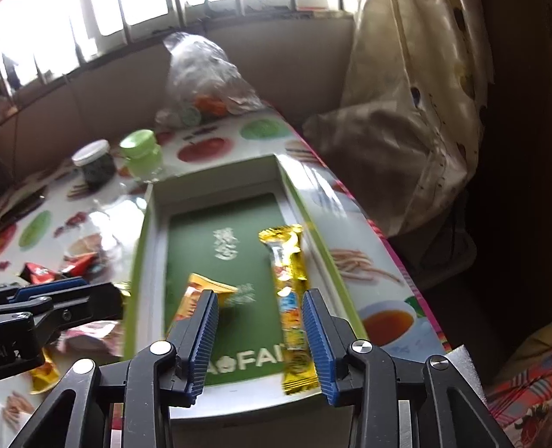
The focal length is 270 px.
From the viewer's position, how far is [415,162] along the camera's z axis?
50.3 centimetres

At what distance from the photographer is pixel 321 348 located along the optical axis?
83 mm

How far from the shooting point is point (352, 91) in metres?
0.606

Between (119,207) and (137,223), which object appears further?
(119,207)

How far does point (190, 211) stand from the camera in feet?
0.933

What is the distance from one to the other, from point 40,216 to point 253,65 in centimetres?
58.0

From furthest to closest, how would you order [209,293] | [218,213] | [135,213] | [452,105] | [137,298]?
[452,105]
[135,213]
[218,213]
[137,298]
[209,293]

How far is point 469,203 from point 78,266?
83.5 centimetres

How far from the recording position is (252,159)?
0.945 feet

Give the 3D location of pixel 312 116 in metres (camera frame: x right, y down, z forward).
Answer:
(0.101, -0.294, 0.679)

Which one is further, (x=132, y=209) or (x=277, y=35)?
(x=277, y=35)

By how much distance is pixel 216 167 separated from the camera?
28.4 cm

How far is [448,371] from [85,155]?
1.607 ft

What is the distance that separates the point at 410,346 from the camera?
153mm

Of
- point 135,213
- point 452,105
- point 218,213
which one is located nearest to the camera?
point 218,213

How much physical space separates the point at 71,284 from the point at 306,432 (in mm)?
172

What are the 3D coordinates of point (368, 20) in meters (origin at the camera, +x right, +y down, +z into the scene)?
(0.242, -0.508, 0.490)

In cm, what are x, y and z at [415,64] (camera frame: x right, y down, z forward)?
(28.9, -32.2, 41.3)

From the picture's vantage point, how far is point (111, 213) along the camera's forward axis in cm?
30.7

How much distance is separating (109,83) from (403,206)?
0.749 metres

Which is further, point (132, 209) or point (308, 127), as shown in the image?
point (308, 127)

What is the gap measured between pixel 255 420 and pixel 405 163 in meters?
0.544

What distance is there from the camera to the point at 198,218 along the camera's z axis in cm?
27.5
